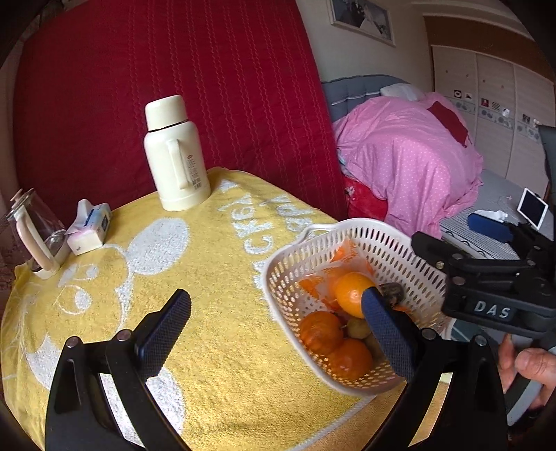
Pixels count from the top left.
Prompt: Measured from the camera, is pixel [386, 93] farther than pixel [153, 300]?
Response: yes

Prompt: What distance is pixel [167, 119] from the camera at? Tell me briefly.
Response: Looks like 34.4 cm.

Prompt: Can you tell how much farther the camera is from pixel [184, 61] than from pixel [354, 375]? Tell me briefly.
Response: 55.7 cm more distance.

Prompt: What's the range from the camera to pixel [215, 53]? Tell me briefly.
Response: Estimated at 74.9 cm.

